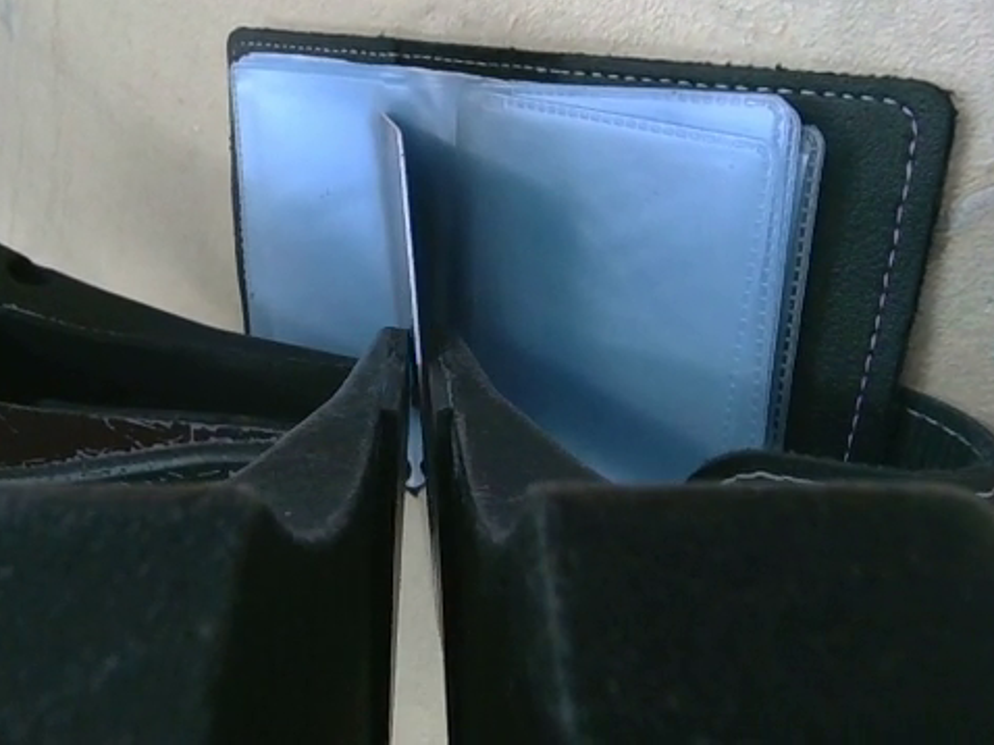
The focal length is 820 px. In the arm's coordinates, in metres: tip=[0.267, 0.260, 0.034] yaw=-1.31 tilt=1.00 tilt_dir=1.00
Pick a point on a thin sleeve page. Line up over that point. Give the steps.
Thin sleeve page: pixel (400, 207)
Spot straight below the gripper: (501, 317)
Error right in the picture ≈ -0.016 m
Error up in the picture ≈ 0.021 m
Picture right, in the arm's axes = (cos(yaw), sin(yaw)) = (cos(-1.31), sin(-1.31)) = (0.258, -0.966)
Picture up, in the arm's axes = (-sin(yaw), cos(yaw)) = (0.966, 0.258)
Move = error right * picture right + error up * picture up = -0.016 * (0.258, -0.966) + 0.021 * (0.966, 0.258) = (0.016, 0.021) m
Goal = tip + move = (0.267, 0.260) + (0.016, 0.021) = (0.283, 0.281) m
Length of the move = sqrt(0.016^2 + 0.021^2) = 0.026 m
Lined up before moving (within 0.02 m)? 0.026 >= 0.02, so no
